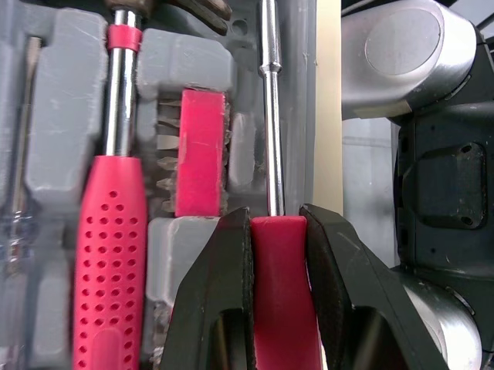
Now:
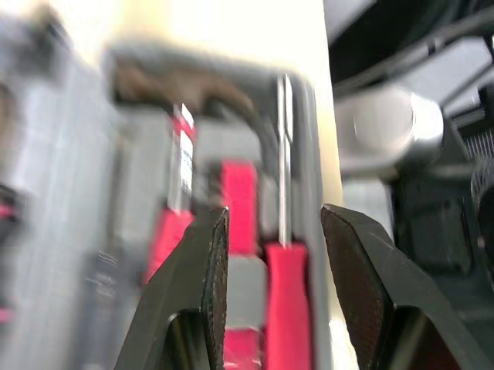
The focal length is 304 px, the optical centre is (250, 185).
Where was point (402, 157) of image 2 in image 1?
[418, 91]
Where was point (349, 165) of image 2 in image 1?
[352, 98]
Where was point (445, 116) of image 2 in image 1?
[480, 38]
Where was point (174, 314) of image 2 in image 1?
on the gripper
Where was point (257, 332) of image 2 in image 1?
hidden
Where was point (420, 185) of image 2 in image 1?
[435, 123]
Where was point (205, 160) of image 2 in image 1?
[153, 85]
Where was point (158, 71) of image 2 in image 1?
out of view
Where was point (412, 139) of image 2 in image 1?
[434, 67]
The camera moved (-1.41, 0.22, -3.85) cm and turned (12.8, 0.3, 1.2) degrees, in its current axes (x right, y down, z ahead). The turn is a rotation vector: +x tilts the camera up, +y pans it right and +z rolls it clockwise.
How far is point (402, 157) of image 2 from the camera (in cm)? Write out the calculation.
Same point in image 1: (418, 91)
Lens distortion: small
Without the rotation = (418, 91) rotated by (-12.8, -0.3, -1.2) degrees = (408, 159)
Parallax in x = 408 − 402 = 6 px, too small to triangulate
Estimated depth ≈ 28.9 cm
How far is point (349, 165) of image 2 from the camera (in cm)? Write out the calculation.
Same point in image 1: (352, 98)
Lens distortion: small
Without the rotation = (352, 98) rotated by (-12.8, -0.3, -1.2) degrees = (345, 166)
Parallax in x = 345 − 349 = -4 px, too small to triangulate
Estimated depth ≈ 32.1 cm
